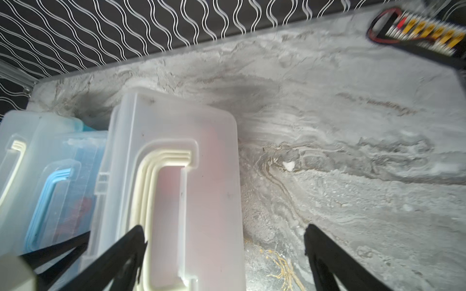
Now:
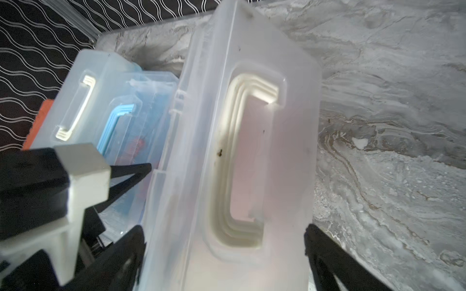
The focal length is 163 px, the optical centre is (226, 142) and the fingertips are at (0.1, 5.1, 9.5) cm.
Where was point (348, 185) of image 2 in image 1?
[285, 205]
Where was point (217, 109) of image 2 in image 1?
[124, 199]
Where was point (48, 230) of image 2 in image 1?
out of view
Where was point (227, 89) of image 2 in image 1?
[134, 175]
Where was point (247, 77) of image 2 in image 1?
[155, 154]
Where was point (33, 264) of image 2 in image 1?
out of view
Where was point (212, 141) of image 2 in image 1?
[121, 231]
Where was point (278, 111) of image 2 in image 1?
[192, 173]
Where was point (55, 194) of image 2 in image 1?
out of view
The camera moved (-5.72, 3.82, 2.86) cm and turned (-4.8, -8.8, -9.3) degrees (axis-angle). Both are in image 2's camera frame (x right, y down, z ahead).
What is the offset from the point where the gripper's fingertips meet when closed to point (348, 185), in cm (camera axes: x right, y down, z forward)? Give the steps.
In image 1: (285, 205)
Lens distortion: small
With the camera's turn undone = (285, 205) rotated by (4.8, 8.8, 9.3) degrees = (302, 204)
Disparity in x = 302 - 348 = -46 px
Pixels from centre = 302 - 226 = 76 px
Depth = (focal length · move right - pixels from centre · move ahead) / disparity = (163 · (-5.72) - 76 · 2.86) / (-46) = (-932.36 - 217.36) / (-46) = -1149.72 / (-46) = 25.0 cm
Right of the camera ≈ 18.8 cm
Down from the camera ≈ 6.1 cm
From the fingertips = (right, down, depth) - fingertips = (18.8, 6.1, 25.0) - (0.1, 5.1, 9.5) = (18.7, 1.0, 15.5) cm
Between the fingers? no
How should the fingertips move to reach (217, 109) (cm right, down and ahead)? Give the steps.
In image 1: (124, 199)
Lens distortion: small
With the camera's turn undone = (124, 199) rotated by (4.8, 8.8, 9.3) degrees = (152, 167)
Disparity in x = 152 - 217 = -65 px
Pixels from centre = 152 - 226 = -74 px
Depth = (focal length · move right - pixels from centre · move ahead) / disparity = (163 · (-5.72) - (-74) · 2.86) / (-65) = (-932.36 - (-211.64)) / (-65) = -720.72 / (-65) = 11.1 cm
Right of the camera = (x - centre x) · depth / focal length = (217 - 226) · 11.1 / 163 = -0.6 cm
Down from the camera = (y - centre y) · depth / focal length = (109 - 142) · 11.1 / 163 = -2.2 cm
From the fingertips = (right, down, depth) - fingertips = (-0.6, -2.2, 11.1) - (0.1, 5.1, 9.5) = (-0.7, -7.3, 1.6) cm
Between the fingers? no
